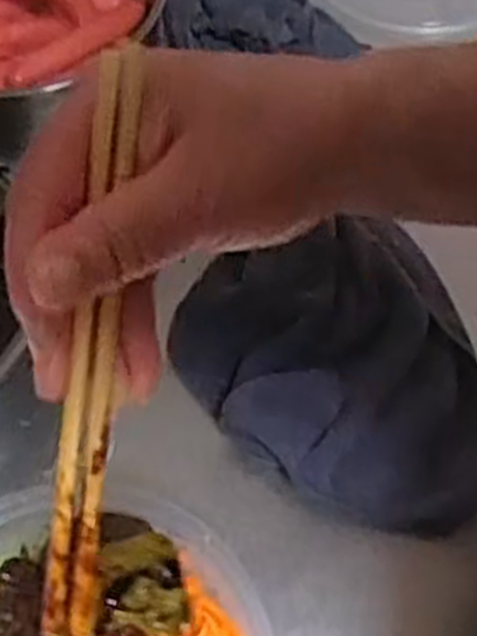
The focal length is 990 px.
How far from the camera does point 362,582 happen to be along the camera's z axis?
1.618 feet

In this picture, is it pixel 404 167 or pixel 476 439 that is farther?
pixel 476 439

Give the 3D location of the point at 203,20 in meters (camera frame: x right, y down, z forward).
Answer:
(-0.022, -0.188, 0.612)

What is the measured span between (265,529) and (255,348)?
0.293 ft

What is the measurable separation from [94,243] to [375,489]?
28.4 centimetres

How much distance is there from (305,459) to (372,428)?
3.8 cm

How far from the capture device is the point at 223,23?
0.604 meters

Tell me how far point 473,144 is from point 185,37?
343mm

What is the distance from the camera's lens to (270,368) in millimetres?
510

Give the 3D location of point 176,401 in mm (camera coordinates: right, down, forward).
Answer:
(-33, 45, 541)

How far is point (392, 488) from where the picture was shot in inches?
19.58

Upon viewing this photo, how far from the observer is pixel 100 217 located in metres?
0.258

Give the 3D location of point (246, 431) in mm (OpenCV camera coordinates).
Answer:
(4, 55, 495)

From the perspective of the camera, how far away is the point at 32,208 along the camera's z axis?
0.857 feet

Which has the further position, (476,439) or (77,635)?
(476,439)

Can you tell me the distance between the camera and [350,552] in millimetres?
500

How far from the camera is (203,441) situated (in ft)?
1.731

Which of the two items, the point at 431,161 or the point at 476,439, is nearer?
the point at 431,161

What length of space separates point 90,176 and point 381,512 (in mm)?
291

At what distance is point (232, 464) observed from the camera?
52.1 centimetres

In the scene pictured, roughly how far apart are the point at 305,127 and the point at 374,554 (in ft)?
0.926
